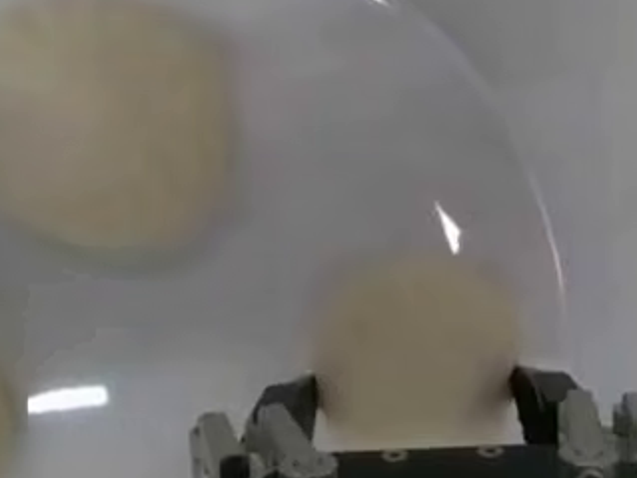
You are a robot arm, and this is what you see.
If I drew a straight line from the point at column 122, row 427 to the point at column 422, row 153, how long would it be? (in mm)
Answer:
About 148 mm.
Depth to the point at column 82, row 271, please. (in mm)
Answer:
The camera is 231 mm from the point at column 82, row 271.
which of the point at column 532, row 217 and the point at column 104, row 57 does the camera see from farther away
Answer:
The point at column 532, row 217 is more distant.
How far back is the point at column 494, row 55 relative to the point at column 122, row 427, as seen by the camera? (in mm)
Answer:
The point at column 494, row 55 is 45 mm farther back.
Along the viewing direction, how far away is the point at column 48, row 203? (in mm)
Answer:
Somewhere near 225 mm.
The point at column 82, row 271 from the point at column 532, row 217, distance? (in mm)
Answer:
That's roughly 176 mm.
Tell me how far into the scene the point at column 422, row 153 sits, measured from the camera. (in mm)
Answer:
It's 257 mm away.
